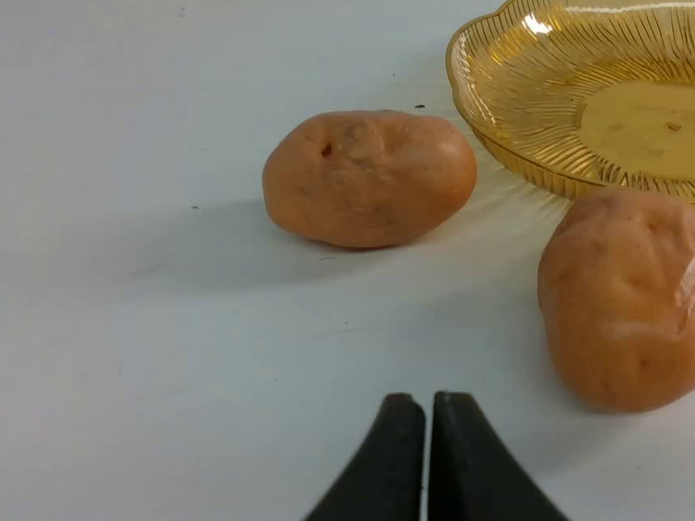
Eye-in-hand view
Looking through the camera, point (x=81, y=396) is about 11.4in away.
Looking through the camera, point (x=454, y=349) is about 11.4in away.
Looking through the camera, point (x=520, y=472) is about 3.4in away.
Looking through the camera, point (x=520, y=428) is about 10.2in away.
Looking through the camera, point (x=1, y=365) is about 12.0in away.
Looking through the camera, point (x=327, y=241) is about 13.1in away.
